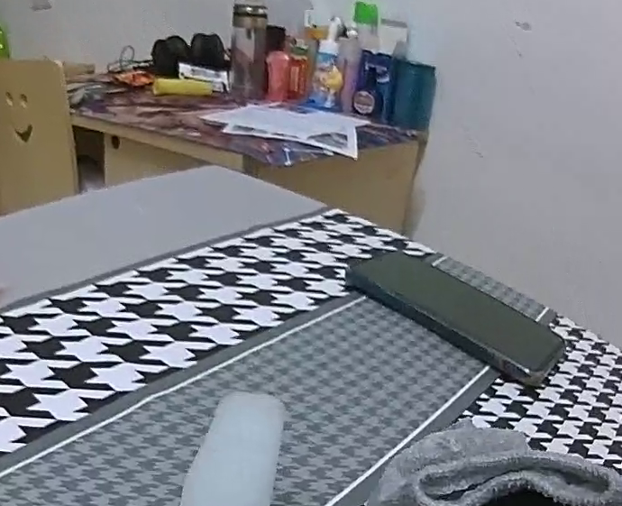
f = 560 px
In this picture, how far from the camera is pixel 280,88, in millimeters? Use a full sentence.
The distance between the lens and pixel 280,88 is 1188 millimeters.
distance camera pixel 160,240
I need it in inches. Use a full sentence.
In this image, the depth of pixel 160,240 is roughly 17 inches.
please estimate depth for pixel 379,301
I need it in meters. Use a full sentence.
The depth of pixel 379,301 is 0.40 meters.
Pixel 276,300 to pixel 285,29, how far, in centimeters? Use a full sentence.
Pixel 276,300 and pixel 285,29 are 104 centimeters apart.
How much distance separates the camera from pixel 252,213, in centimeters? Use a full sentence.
Along the camera's viewing axis, pixel 252,213 is 52 centimeters out.
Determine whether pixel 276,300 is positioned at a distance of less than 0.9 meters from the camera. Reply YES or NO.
YES
